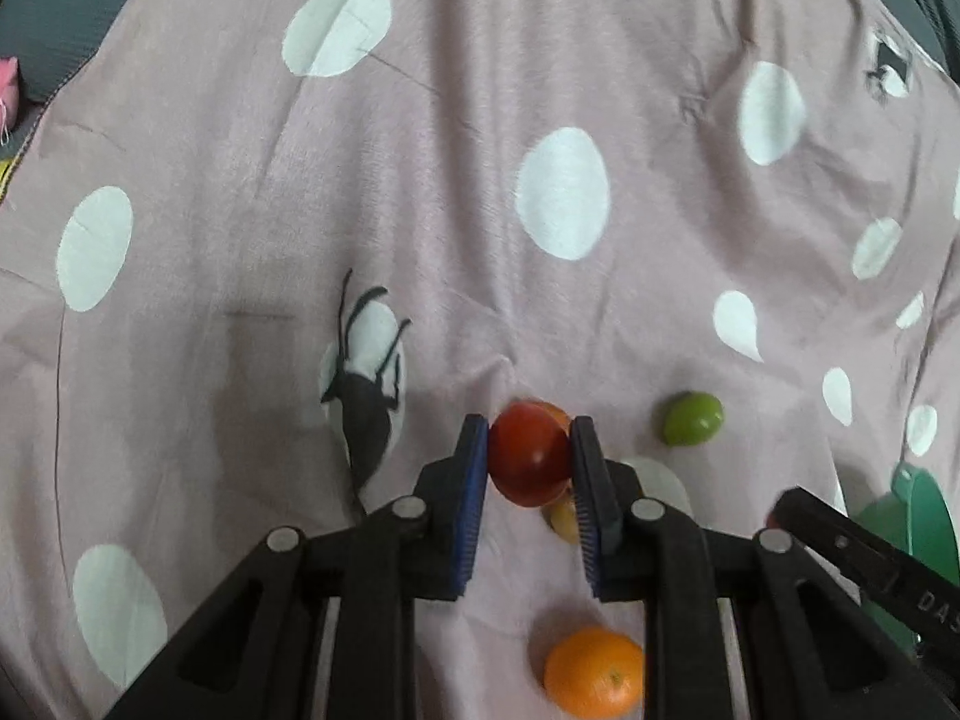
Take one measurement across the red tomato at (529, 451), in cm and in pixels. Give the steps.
Physical size ~ 3.0 cm
Edges: (529, 402), (529, 506)
Apparent size = 506 - 402 = 104 px
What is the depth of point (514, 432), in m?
0.11
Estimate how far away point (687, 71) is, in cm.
21.9
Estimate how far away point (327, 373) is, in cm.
17.5
